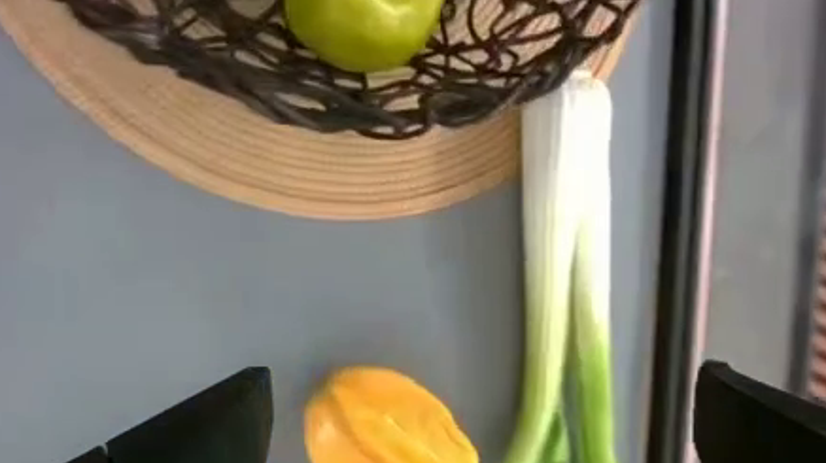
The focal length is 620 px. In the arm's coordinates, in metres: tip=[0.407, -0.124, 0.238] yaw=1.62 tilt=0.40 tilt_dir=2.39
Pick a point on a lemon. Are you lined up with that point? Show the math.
Lemon: pixel (388, 448)
Going straight down, the gripper lands at: (329, 289)
Gap right in the image: about 0.022 m
Gap up in the image: about -0.078 m
Image right, in the arm's axes = (cos(yaw), sin(yaw)) = (cos(1.62), sin(1.62)) = (-0.049, 0.999)
Image up, in the arm's axes = (-sin(yaw), cos(yaw)) = (-0.999, -0.049)
Move = gap right * image right + gap up * image up = 0.022 * (-0.049, 0.999) + (-0.078) * (-0.999, -0.049) = (0.077, 0.026) m
New position = tip + move = (0.407, -0.124) + (0.077, 0.026) = (0.484, -0.098) m
Distance to move = sqrt(0.077^2 + 0.026^2) = 0.081 m
Lined up (within 0.02 m)? 0.081 >= 0.02, so no
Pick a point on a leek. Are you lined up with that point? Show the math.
Leek: pixel (564, 318)
Going straight down, the gripper lands at: (329, 289)
Gap right in the image: about 0.132 m
Gap up in the image: about -0.019 m
Image right, in the arm's axes = (cos(yaw), sin(yaw)) = (cos(1.62), sin(1.62)) = (-0.049, 0.999)
Image up, in the arm's axes = (-sin(yaw), cos(yaw)) = (-0.999, -0.049)
Move = gap right * image right + gap up * image up = 0.132 * (-0.049, 0.999) + (-0.019) * (-0.999, -0.049) = (0.013, 0.133) m
New position = tip + move = (0.407, -0.124) + (0.013, 0.133) = (0.420, 0.009) m
Distance to move = sqrt(0.013^2 + 0.133^2) = 0.134 m
Lined up (within 0.02 m)? 0.134 >= 0.02, so no
